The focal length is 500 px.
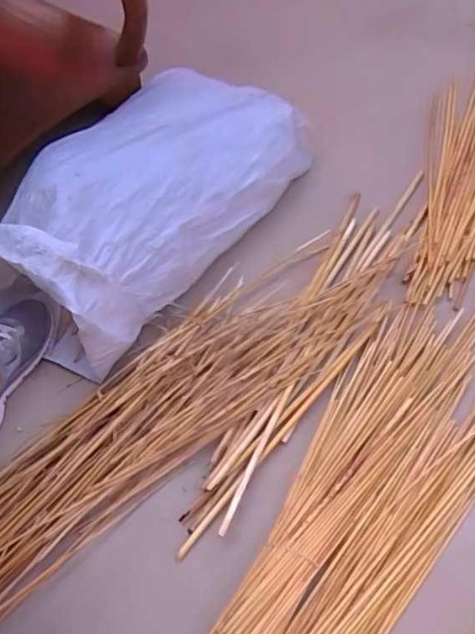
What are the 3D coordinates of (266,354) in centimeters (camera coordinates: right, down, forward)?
(3.8, 5.9, 71.9)

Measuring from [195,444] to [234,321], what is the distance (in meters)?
0.184

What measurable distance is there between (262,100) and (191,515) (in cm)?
63.6

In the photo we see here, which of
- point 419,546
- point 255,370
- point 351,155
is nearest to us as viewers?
point 419,546

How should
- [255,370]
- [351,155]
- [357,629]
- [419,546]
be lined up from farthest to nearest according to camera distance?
[351,155] → [255,370] → [419,546] → [357,629]

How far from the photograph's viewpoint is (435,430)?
0.679 meters

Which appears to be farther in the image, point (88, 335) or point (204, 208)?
point (204, 208)

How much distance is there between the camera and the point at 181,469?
25.39 inches

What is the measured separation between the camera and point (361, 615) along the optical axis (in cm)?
55.7

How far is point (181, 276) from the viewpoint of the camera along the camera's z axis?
2.426ft

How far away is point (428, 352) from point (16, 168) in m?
0.663

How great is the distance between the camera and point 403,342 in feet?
2.449

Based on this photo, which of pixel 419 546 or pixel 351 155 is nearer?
pixel 419 546

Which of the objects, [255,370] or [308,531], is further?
[255,370]

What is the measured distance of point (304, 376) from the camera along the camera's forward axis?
0.706 meters

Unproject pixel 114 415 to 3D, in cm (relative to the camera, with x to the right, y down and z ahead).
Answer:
(-16.6, 13.6, 65.1)

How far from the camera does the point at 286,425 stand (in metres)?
0.681

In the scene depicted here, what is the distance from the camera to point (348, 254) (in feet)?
2.702

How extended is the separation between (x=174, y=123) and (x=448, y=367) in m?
0.523

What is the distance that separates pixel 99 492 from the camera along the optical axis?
59.9 cm

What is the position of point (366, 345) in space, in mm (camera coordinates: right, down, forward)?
(180, 48, 738)

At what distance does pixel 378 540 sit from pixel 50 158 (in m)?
0.658

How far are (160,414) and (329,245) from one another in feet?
1.247
